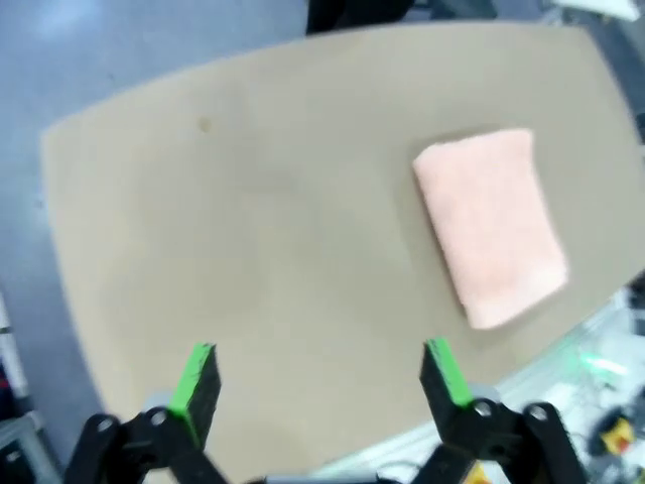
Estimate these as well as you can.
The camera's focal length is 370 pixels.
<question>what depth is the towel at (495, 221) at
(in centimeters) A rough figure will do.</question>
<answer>46</answer>
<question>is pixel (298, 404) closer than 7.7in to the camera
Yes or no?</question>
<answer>No</answer>
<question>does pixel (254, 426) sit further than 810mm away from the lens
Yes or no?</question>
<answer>No</answer>
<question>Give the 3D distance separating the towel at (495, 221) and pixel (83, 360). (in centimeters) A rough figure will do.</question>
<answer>149</answer>
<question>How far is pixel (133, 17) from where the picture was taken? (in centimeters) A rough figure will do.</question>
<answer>133</answer>
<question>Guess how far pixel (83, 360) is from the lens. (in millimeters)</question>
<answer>1200</answer>
